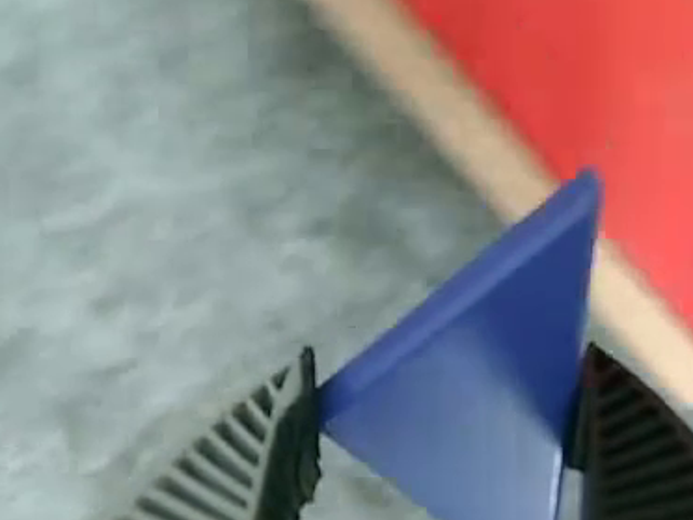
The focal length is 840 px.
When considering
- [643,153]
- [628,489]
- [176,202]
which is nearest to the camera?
[628,489]

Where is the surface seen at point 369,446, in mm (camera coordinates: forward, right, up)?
(117, 3, -26)

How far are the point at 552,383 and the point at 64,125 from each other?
104mm

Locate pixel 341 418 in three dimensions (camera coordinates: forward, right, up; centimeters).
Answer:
(11.4, -0.1, -2.1)

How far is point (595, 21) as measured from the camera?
0.14 metres

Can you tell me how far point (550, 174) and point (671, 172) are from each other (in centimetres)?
2.1

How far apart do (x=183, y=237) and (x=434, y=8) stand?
0.214 ft

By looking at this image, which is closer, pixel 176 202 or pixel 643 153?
pixel 643 153

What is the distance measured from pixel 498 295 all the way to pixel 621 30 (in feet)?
0.20

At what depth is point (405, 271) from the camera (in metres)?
0.17

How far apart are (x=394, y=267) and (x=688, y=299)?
5.6cm

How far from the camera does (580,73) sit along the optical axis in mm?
142

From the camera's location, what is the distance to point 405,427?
11.6 cm

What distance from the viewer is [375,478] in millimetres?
178

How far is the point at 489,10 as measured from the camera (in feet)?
0.46

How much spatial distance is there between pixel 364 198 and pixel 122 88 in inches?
1.91

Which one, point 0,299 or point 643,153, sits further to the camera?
point 0,299

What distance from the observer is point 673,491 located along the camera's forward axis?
0.306 ft

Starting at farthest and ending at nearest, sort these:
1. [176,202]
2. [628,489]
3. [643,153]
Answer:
[176,202]
[643,153]
[628,489]

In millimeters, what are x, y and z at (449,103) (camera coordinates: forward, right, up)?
(146, 18, 27)

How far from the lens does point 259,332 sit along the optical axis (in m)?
0.17

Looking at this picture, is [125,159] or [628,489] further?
[125,159]

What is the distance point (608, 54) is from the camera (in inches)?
5.54
